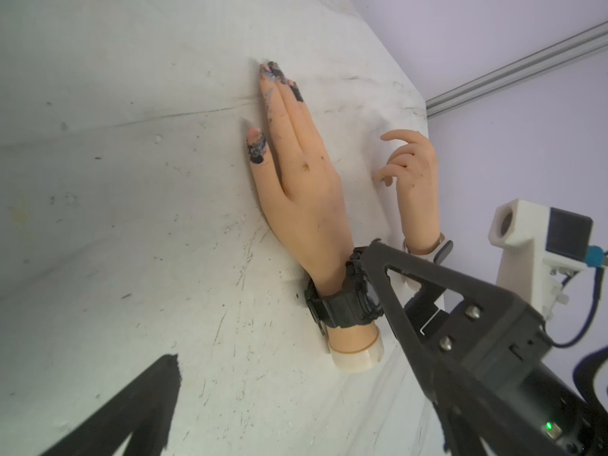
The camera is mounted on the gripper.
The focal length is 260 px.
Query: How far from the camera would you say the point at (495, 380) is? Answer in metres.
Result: 0.132
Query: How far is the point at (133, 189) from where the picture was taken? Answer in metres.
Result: 0.143
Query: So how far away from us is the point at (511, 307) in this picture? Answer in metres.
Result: 0.127
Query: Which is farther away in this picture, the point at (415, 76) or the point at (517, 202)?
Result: point at (415, 76)
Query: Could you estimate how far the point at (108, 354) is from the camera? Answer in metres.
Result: 0.128
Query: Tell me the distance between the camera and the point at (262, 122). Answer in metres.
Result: 0.217
